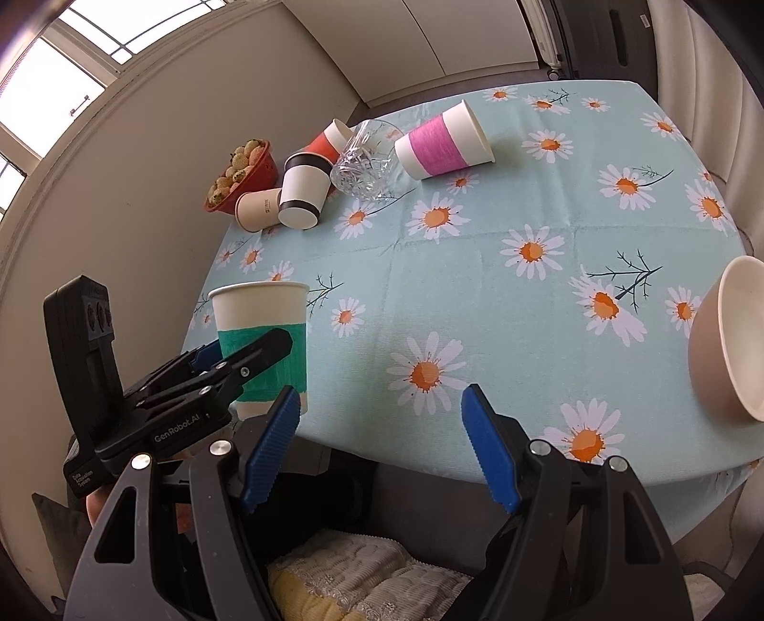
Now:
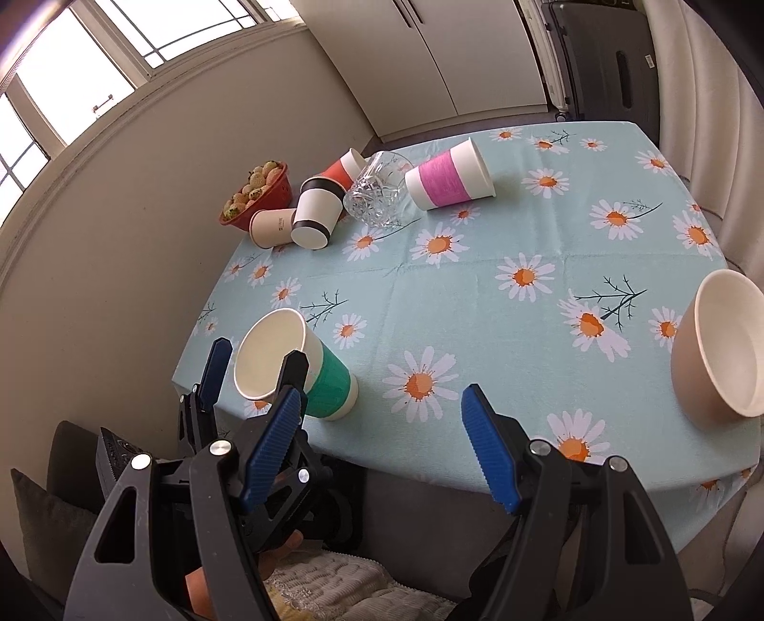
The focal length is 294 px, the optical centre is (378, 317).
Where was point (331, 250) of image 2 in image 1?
[322, 229]
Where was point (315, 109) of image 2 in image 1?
[296, 81]
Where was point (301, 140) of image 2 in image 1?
[284, 114]
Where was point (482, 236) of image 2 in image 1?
[483, 207]
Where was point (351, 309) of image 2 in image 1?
[348, 293]
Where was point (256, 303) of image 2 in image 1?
hidden
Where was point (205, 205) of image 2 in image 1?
[190, 191]
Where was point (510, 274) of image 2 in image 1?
[516, 249]
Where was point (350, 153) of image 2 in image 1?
[334, 124]
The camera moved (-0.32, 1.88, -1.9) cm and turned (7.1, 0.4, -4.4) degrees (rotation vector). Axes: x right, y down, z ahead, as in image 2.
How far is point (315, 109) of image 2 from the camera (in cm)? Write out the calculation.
Match in image 1: (296, 81)
Lens distortion: too large to triangulate
Depth ~ 111.3 cm
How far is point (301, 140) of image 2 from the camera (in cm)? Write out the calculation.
Match in image 1: (284, 114)
Lens distortion: too large to triangulate
Depth ~ 106.1 cm
